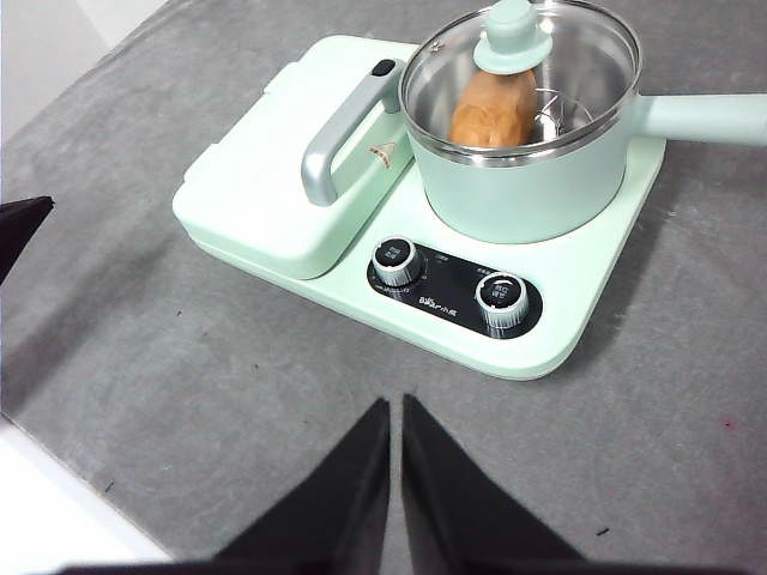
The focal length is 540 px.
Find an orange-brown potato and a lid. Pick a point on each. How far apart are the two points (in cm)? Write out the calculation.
Orange-brown potato: at (494, 114), depth ≈ 35.6 cm
Lid: at (587, 77), depth ≈ 39.0 cm
Gap across the image ≈ 8.2 cm
Depth gap = 39.0 - 35.6 = 3.4 cm
Distance = sqrt(gap across the image^2 + depth gap^2) = sqrt(8.2^2 + 3.4^2) = 8.9 cm
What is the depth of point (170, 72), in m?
0.774
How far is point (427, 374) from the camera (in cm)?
41.5
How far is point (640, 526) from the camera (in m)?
0.326
